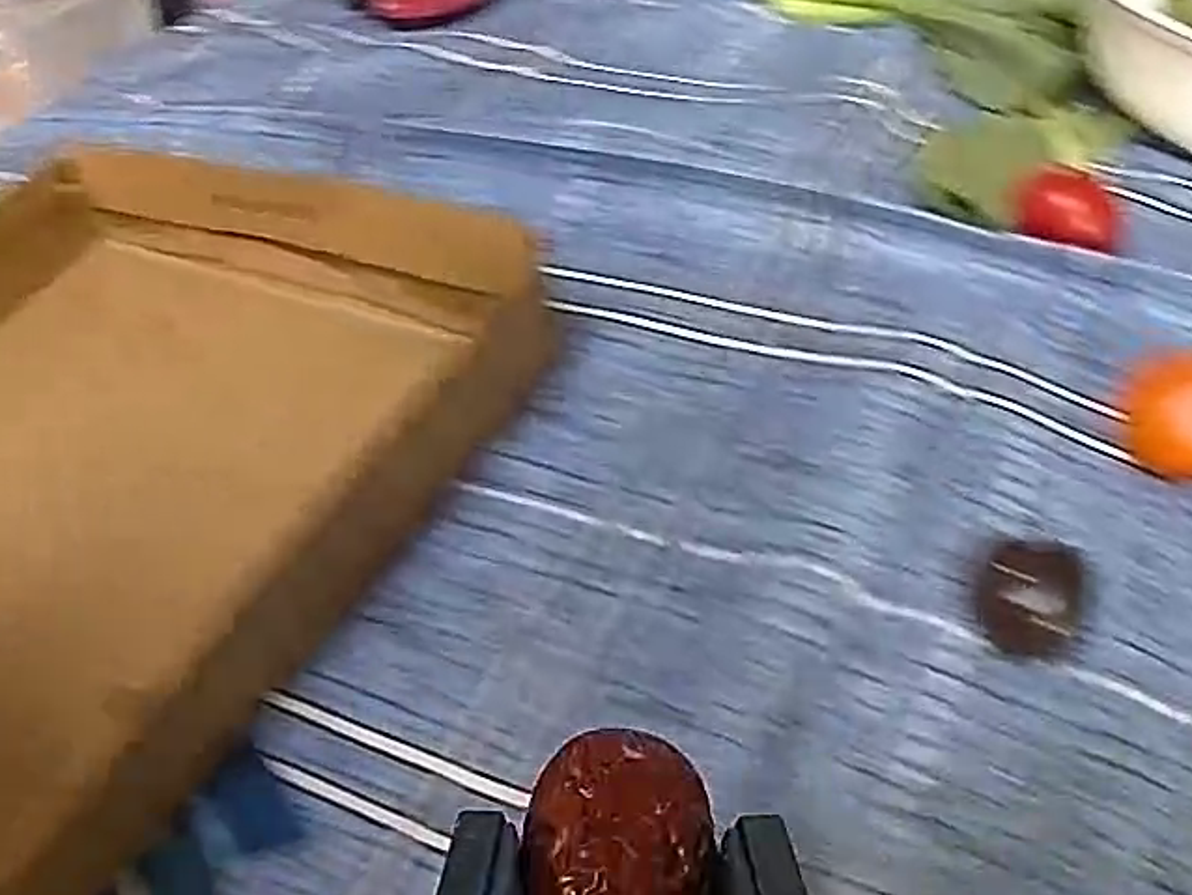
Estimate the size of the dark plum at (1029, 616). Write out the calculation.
True size ~ 2.4 cm
Opposite edges: (1027, 660), (1034, 539)
Size in pixels = sqrt((1034 - 1027)**2 + (660 - 539)**2) = 121 px
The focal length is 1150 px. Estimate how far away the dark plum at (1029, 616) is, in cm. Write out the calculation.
Distance = focal length * true size / size in pixels = 1150 * 2.4 / 121 = 22.8 cm
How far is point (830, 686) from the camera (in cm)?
22.5
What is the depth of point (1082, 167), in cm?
33.6
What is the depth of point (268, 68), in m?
0.442
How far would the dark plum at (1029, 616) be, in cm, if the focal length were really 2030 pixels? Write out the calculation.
Distance = focal length * true size / size in pixels = 2030 * 2.4 / 121 = 40.3 cm
